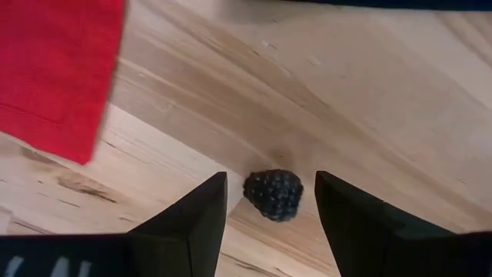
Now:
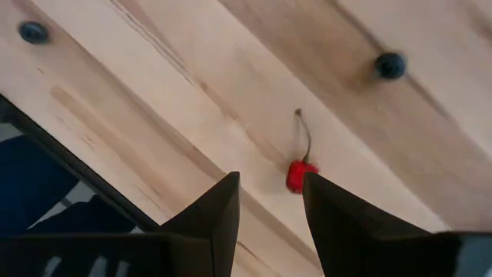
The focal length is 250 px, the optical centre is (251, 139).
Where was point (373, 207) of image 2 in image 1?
on the gripper
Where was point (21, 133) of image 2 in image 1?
out of view
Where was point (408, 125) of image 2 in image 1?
out of view
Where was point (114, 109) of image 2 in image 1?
out of view
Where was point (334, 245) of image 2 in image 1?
on the gripper
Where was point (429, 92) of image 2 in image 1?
out of view
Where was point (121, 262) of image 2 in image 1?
on the gripper
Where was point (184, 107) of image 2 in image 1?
out of view
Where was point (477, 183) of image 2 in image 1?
out of view
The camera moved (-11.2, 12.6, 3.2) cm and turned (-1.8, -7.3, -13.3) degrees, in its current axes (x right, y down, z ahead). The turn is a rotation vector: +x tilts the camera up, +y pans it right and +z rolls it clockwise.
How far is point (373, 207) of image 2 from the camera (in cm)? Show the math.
Same point in image 1: it moves with the camera, so can't triangulate
Depth ≈ 7.2 cm
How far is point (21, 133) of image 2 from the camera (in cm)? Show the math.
Same point in image 1: out of view, so can't triangulate
Depth ≈ 21.9 cm
